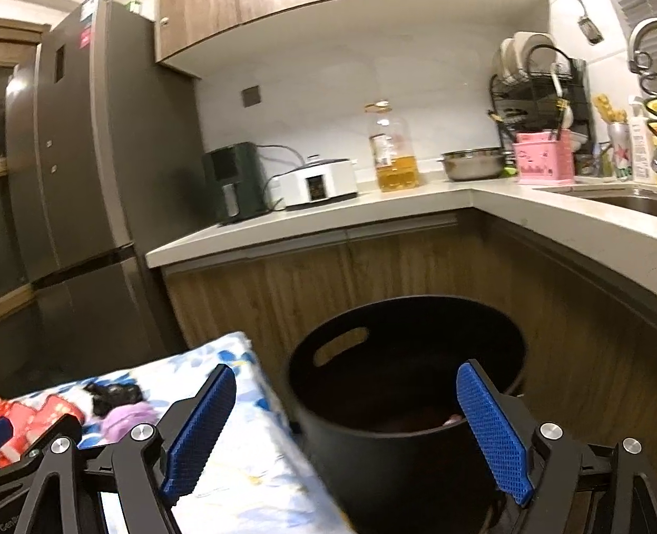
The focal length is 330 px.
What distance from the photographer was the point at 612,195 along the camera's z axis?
53.9 centimetres

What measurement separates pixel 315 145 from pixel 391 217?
2.236 ft

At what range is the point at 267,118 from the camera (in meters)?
1.297

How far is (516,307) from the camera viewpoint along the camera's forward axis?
0.600 meters

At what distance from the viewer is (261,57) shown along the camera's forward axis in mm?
1218

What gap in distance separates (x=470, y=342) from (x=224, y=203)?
1.021 metres

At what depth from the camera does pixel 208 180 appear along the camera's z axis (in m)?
1.159

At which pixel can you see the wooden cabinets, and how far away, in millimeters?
(297, 285), 893 millimeters

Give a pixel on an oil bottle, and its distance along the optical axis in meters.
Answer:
(395, 151), 1.070 meters

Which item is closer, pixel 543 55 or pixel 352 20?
pixel 543 55

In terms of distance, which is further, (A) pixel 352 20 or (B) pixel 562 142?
(A) pixel 352 20

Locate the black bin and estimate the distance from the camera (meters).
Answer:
(392, 454), 0.178 meters

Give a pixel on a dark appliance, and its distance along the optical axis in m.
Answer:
[234,183], 1.145 m

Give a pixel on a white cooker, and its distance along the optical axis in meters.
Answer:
[319, 183], 1.033 meters

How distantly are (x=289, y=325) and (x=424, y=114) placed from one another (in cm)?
101.0

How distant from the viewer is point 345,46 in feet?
3.823

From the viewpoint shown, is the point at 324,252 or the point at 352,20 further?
the point at 352,20

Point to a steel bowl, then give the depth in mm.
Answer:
(474, 164), 1016 mm

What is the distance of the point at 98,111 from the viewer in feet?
2.308

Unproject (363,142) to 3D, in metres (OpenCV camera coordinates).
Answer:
(0.141, -0.524, 1.274)

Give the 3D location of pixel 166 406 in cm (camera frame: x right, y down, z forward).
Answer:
(-23.2, 19.2, 37.9)

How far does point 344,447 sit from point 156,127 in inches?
48.46

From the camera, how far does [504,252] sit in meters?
0.634
